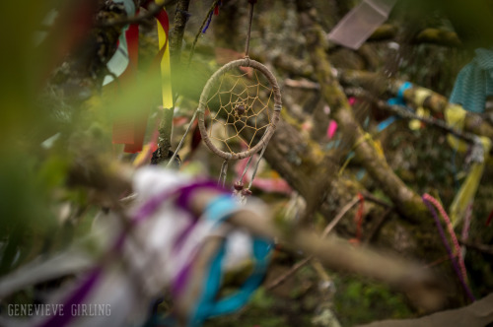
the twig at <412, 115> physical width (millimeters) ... 8
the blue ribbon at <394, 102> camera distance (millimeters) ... 684
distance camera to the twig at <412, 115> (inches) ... 25
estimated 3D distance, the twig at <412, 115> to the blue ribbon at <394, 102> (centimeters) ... 5
